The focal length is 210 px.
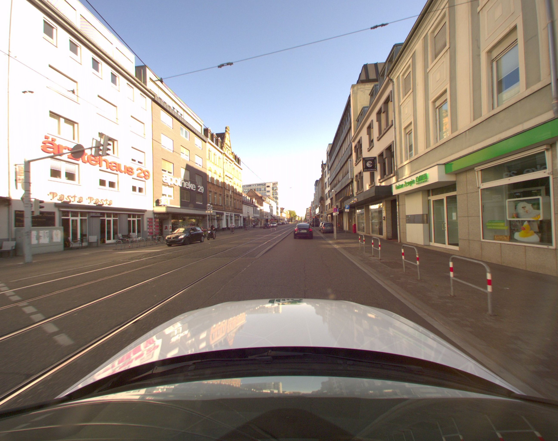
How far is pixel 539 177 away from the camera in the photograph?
545cm

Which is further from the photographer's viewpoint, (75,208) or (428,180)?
(75,208)

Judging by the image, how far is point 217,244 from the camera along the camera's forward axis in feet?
52.0

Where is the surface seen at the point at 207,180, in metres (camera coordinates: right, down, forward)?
(-13.37, -6.87, 37.14)

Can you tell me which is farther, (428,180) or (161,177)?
(161,177)

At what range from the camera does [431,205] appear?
1067 centimetres

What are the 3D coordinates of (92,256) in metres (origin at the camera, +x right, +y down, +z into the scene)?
(-11.40, 2.22, 12.52)

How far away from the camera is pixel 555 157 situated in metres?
5.00

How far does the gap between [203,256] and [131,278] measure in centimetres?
394

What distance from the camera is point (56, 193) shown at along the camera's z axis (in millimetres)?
14390

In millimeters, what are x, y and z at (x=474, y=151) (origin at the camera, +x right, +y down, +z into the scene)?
(6411, -2239, 6993)

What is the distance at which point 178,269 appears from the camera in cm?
727

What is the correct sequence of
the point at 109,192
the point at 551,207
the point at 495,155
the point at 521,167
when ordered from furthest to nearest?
the point at 109,192 > the point at 521,167 > the point at 495,155 > the point at 551,207

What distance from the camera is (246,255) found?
968cm

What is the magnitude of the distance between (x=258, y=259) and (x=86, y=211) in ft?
53.4

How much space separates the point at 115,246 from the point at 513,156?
2426 cm

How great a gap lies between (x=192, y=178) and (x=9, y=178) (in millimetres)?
20263

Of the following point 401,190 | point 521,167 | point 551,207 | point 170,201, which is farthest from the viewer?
point 170,201

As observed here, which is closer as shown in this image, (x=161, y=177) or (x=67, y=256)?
(x=67, y=256)

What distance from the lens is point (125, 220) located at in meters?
19.8

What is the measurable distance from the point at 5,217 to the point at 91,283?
40.3ft

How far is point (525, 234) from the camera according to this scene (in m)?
6.98

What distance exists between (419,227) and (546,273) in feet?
19.9
